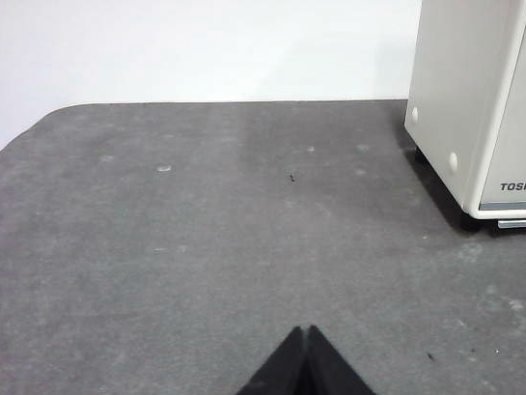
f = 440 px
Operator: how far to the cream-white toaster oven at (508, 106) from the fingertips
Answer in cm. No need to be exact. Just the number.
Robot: 26
